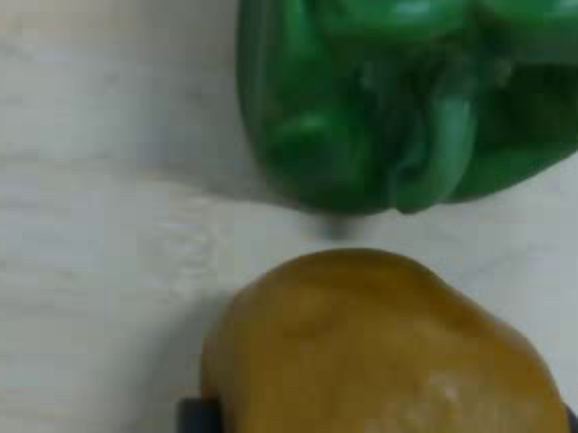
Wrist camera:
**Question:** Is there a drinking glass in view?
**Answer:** No, there's no drinking glass in view.

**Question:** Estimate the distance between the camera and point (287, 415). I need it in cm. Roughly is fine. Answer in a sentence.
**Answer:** In this image, the depth of point (287, 415) is roughly 16 centimetres.

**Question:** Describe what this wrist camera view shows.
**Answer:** A shiny green object with a lobed, folded surface sits at the top right, and a rounded yellowish-brown object fills much of the bottom. Both are on a pale surface with faint streaks. Small dark parts, probably gripper fingertips, show at the lower edge, and the picture is somewhat blurry.

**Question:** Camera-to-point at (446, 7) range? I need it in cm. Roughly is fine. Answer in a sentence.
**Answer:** The camera's distance to the point at (446, 7) comes out to 16 centimetres.

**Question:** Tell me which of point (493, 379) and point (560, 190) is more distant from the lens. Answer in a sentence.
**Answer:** Given point (493, 379) and point (560, 190), the farther one from the lens is point (560, 190).

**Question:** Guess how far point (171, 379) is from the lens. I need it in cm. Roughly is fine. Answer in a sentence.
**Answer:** Seen from the camera, point (171, 379) lies at a depth of 20 centimetres.

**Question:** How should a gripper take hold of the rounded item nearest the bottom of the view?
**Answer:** Close the fingers gently on opposite sides of it, since its smooth, curved surface could slip.

